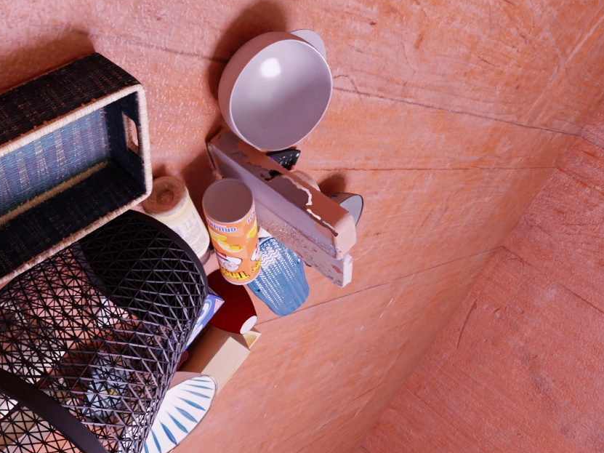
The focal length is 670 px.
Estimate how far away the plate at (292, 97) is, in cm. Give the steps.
Opposite edges: (283, 32), (283, 149)
True span parallel to the image plane: about 15.2 cm
Span in the image = 149 - 32 = 117 px
Distance = focal length * true span / span in the image = 670 * 15.2 / 117 = 87.0 cm
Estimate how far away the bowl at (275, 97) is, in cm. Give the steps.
Opposite edges: (274, 31), (274, 151)
True span parallel to the image plane: about 13.9 cm
Span in the image = 151 - 31 = 120 px
Distance = focal length * true span / span in the image = 670 * 13.9 / 120 = 77.6 cm
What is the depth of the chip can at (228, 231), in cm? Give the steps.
Opposite edges: (223, 178), (244, 284)
True span parallel to the image plane: about 14.5 cm
Span in the image = sqrt((244 - 223)^2 + (284 - 178)^2) = 108 px
Distance = focal length * true span / span in the image = 670 * 14.5 / 108 = 90.0 cm
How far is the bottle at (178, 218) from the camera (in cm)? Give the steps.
Opposite edges: (149, 195), (211, 250)
True span parallel to the image plane: about 10.5 cm
Span in the image = sqrt((211 - 149)^2 + (250 - 195)^2) = 83 px
Distance = focal length * true span / span in the image = 670 * 10.5 / 83 = 84.8 cm
